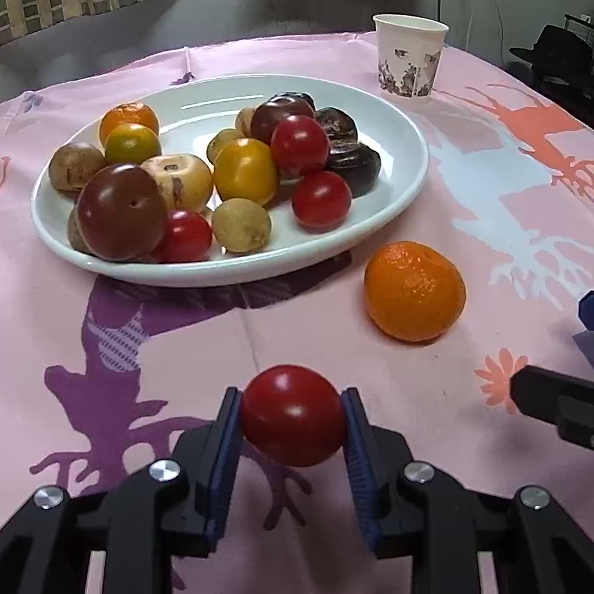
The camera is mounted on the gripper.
[INFO] the red tomato at column 291, row 409 aperture needed: 31 mm
[INFO] the red tomato at column 291, row 409 or the white plate at column 193, row 110 farther away: the white plate
